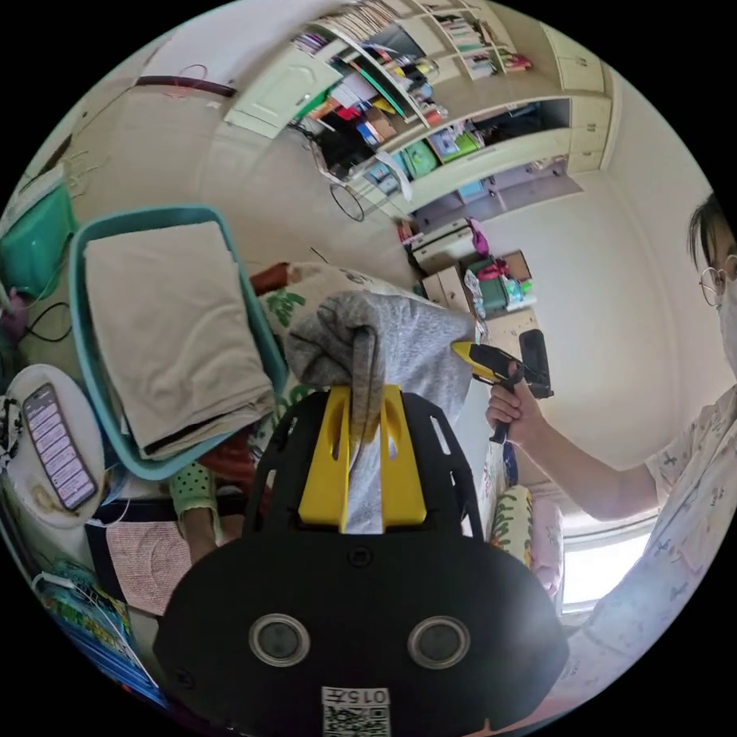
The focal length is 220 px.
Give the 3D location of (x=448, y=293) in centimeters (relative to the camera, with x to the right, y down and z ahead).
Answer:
(98.3, -93.1, 258.7)

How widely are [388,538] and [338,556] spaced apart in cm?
1.4

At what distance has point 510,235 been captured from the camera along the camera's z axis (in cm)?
240.7

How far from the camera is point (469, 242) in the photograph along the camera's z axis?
2396mm

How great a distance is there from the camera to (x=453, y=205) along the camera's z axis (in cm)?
280.7

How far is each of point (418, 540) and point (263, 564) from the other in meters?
0.041

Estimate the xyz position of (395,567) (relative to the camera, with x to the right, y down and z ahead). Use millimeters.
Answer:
(7, 48, 41)

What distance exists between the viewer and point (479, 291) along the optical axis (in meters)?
2.461

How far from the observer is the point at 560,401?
2.567 metres

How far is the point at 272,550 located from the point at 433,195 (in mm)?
3592

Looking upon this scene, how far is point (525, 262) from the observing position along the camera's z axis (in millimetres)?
2337

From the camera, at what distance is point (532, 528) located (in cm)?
134.1

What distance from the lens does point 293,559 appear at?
0.042 m

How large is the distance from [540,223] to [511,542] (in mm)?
3622

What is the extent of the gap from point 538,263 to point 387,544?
3.478 metres

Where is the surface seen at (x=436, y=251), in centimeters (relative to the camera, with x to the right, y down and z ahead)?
(89.1, -153.7, 265.9)

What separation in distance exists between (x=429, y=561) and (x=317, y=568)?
28 mm

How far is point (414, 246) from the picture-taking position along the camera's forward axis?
2.882 meters
